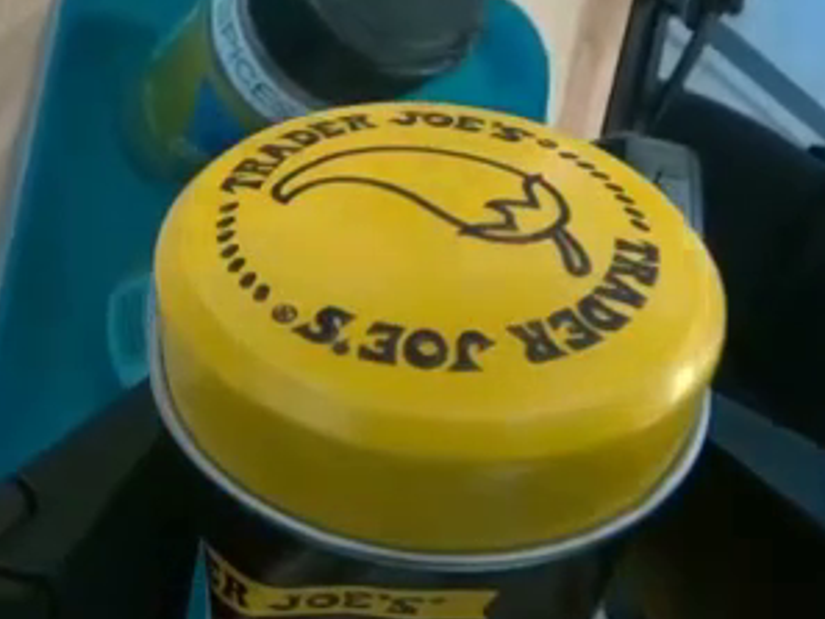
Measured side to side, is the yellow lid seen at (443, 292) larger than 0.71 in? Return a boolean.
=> true
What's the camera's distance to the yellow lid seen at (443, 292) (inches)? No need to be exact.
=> I'd say 3 in.
